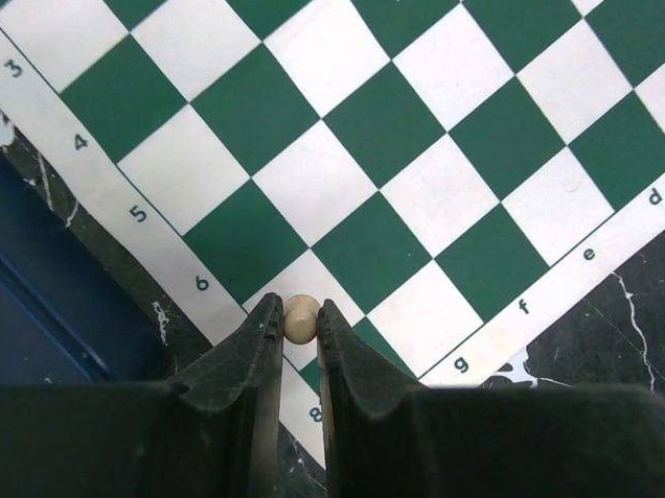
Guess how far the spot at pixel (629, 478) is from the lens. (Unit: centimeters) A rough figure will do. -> roughly 3 cm
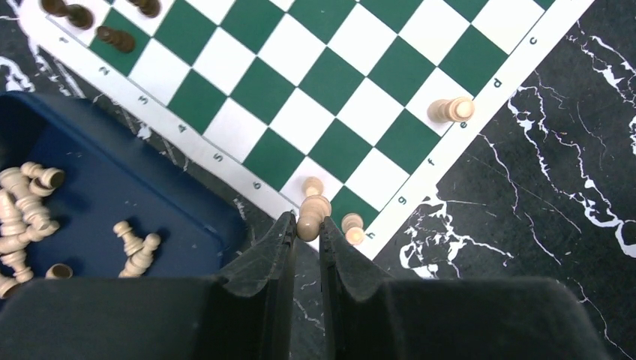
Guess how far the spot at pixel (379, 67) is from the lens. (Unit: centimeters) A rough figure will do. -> roughly 24 cm
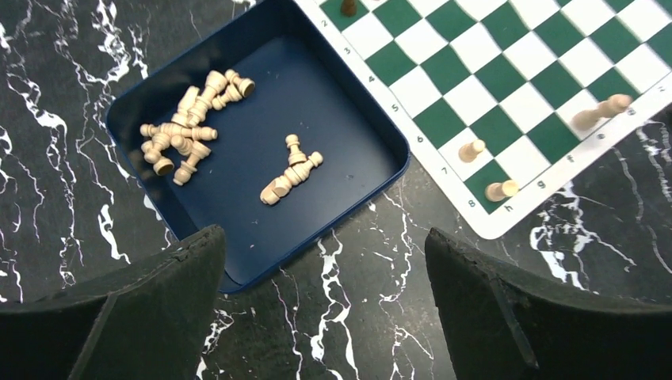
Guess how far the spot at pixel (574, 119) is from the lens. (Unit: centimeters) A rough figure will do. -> roughly 31 cm
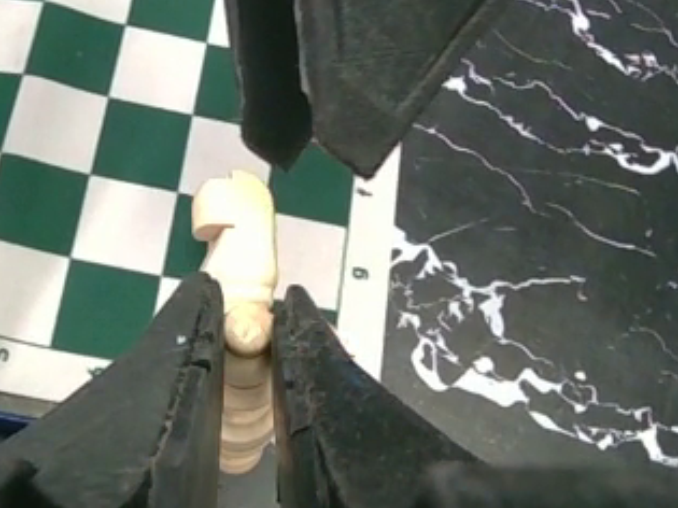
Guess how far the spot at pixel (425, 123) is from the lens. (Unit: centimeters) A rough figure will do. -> roughly 43 cm
